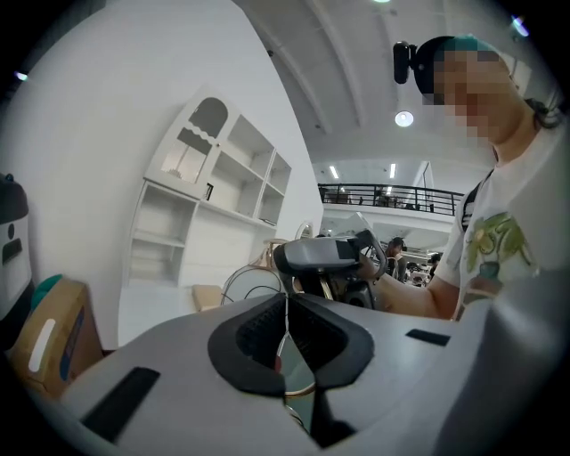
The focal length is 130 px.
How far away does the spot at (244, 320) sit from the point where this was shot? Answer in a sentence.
The depth of the spot at (244, 320) is 65 millimetres.
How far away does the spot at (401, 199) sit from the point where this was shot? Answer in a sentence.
The depth of the spot at (401, 199) is 4111 millimetres.
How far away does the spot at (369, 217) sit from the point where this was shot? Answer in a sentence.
The depth of the spot at (369, 217) is 4240 millimetres.
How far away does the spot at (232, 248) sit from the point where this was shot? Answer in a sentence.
The depth of the spot at (232, 248) is 1135 millimetres.
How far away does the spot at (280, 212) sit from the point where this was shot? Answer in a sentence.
The depth of the spot at (280, 212) is 1205 millimetres.
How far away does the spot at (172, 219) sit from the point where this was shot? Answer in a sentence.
The depth of the spot at (172, 219) is 705 millimetres.
